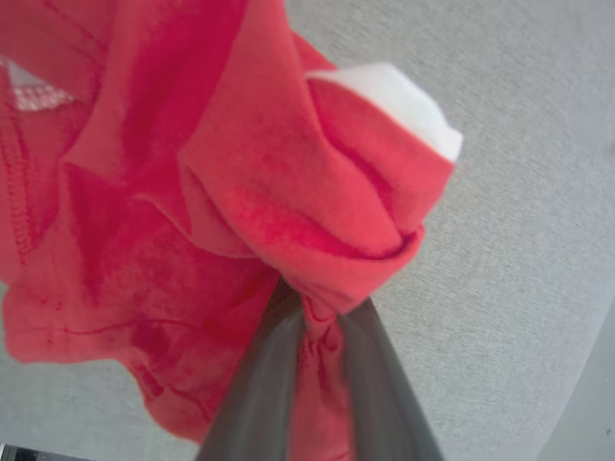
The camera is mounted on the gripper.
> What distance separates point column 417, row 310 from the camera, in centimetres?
17.4
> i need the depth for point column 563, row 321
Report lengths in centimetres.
20.0
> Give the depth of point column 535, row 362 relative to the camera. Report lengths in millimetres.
198
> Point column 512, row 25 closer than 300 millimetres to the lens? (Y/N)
Y.
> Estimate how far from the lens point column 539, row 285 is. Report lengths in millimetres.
192
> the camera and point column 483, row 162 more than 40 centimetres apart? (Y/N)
N.
